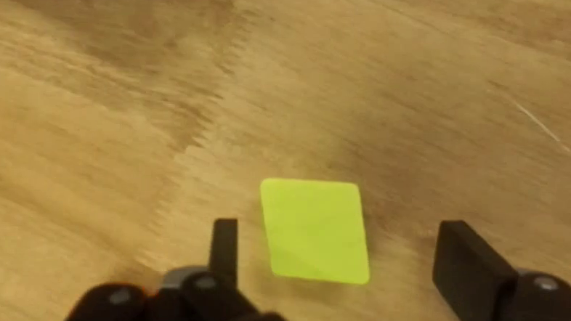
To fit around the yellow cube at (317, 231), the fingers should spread 1in.
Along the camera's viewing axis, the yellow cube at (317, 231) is 6in out.
